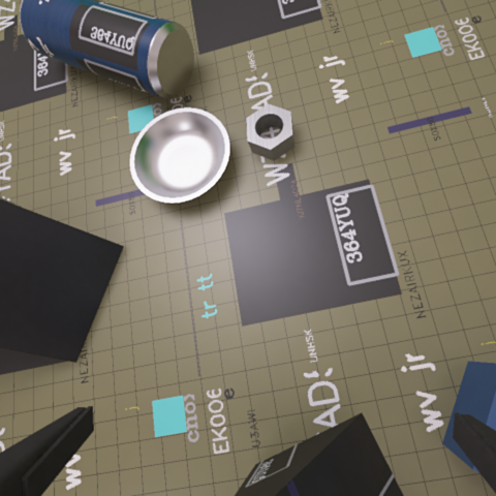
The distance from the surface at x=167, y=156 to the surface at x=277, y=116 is 89 millimetres.
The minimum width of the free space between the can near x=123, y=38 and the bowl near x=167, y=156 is 15 millimetres.
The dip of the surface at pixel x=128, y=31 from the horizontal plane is 9°.
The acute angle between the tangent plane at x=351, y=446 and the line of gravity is 28°.
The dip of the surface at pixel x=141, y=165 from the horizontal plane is 55°.
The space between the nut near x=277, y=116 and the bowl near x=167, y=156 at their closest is 13 millimetres.
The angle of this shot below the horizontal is 70°.
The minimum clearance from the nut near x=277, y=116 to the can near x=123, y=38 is 67 millimetres.
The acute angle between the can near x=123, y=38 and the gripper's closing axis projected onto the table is 25°.
